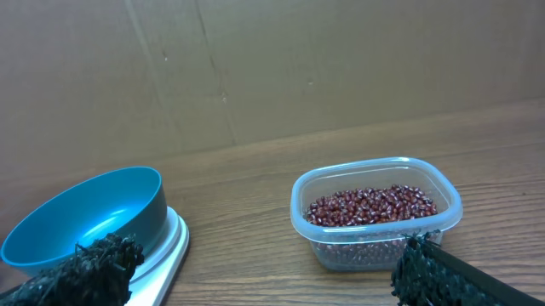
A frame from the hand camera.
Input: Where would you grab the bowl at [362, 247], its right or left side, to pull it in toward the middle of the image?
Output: Left
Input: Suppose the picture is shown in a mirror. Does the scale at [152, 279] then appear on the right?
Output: Yes
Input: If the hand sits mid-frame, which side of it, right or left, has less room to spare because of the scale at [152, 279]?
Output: Left
